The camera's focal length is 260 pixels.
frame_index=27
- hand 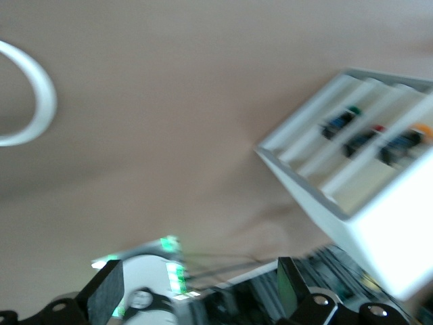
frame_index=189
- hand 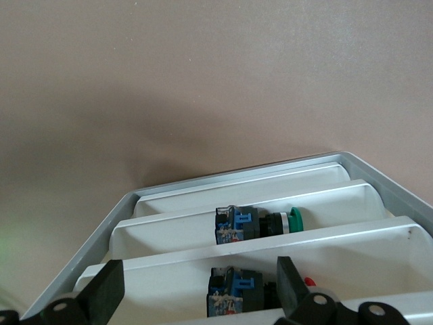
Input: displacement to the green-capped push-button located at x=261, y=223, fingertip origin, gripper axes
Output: I can touch the green-capped push-button located at x=261, y=223 with my fingertips by moving 4.8 cm to the right, 0.6 cm up and 6.8 cm forward.
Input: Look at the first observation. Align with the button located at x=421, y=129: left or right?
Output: Relative to the gripper, the button located at x=421, y=129 is on the right.
